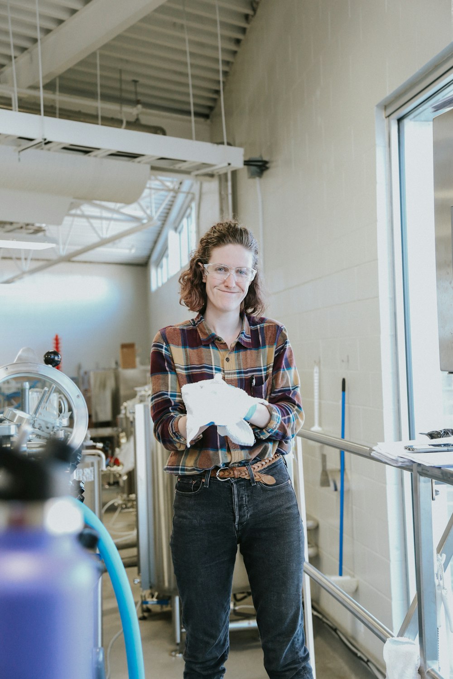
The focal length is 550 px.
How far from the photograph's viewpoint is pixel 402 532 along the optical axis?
2168 millimetres

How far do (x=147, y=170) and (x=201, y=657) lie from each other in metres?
3.17

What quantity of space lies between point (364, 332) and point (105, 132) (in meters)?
1.95

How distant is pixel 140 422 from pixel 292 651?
5.79ft

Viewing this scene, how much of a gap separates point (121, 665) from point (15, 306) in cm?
154

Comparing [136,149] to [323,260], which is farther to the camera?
[136,149]

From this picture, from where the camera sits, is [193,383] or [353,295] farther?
[353,295]

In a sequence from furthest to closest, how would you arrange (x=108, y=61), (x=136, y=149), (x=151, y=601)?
(x=108, y=61) → (x=136, y=149) → (x=151, y=601)

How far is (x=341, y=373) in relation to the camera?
257 centimetres

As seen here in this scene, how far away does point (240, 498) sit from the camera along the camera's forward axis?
3.69ft

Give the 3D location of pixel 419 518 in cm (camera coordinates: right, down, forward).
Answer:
(39, 36, 112)

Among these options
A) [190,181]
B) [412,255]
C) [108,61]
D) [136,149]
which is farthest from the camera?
[190,181]

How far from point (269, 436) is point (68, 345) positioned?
1038cm

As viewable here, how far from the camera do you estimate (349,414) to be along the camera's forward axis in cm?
250

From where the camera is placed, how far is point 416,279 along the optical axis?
2191 millimetres

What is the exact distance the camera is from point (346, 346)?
2510 millimetres

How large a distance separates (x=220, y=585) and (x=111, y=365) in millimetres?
10709

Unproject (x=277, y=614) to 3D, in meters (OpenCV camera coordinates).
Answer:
(0.11, 0.57, 1.14)

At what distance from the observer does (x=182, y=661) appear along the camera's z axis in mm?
2283

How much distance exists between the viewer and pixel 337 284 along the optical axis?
257 centimetres

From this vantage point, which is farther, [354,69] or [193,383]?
[354,69]

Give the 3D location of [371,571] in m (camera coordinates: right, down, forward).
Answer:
(0.61, 0.98, 2.31)

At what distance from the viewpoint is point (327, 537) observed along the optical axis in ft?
9.21
